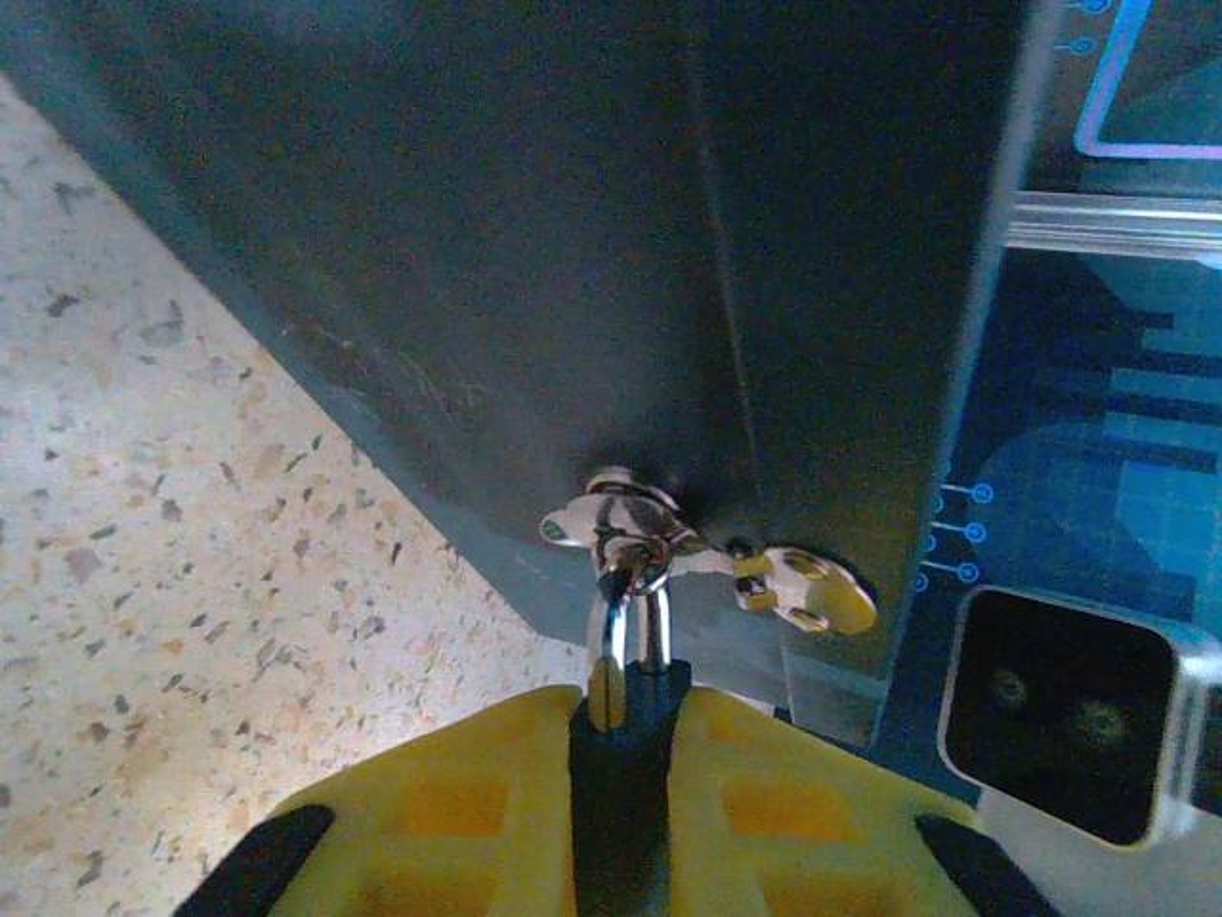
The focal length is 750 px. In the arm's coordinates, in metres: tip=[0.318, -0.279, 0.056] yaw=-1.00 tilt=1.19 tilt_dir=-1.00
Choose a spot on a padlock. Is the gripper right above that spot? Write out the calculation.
Padlock: at (615, 669)
Where the gripper would land: (339, 639)
Gap right in the image ~ -0.007 m, after correcting for the viewing angle (in raw pixels, the point is right of the landing spot)
Gap up in the image ~ 0.017 m, after correcting for the viewing angle (in raw pixels, the point is below the landing spot)
Image right, in the arm's axes = (cos(yaw), sin(yaw)) = (cos(-1.00), sin(-1.00)) = (0.540, -0.841)
Image up, in the arm's axes = (-sin(yaw), cos(yaw)) = (0.841, 0.540)
Move = gap right * image right + gap up * image up = -0.007 * (0.540, -0.841) + 0.017 * (0.841, 0.540) = (0.011, 0.015) m
New position = tip + move = (0.318, -0.279) + (0.011, 0.015) = (0.329, -0.264) m
Distance to move = sqrt(0.011**2 + 0.015**2) = 0.019 m
Lined up (within 0.02 m)? 0.019 < 0.02, so yes
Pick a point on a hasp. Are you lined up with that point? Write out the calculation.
Hasp: at (621, 512)
Where the gripper would land: (339, 639)
Gap right in the image ~ 0.003 m
Gap up in the image ~ 0.030 m
Image right, in the arm's axes = (cos(yaw), sin(yaw)) = (cos(-1.00), sin(-1.00)) = (0.540, -0.841)
Image up, in the arm's axes = (-sin(yaw), cos(yaw)) = (0.841, 0.540)
Move = gap right * image right + gap up * image up = 0.003 * (0.540, -0.841) + 0.030 * (0.841, 0.540) = (0.027, 0.014) m
New position = tip + move = (0.318, -0.279) + (0.027, 0.014) = (0.345, -0.265) m
Distance to move = sqrt(0.027**2 + 0.014**2) = 0.030 m
Lined up (within 0.02 m)? 0.030 >= 0.02, so no
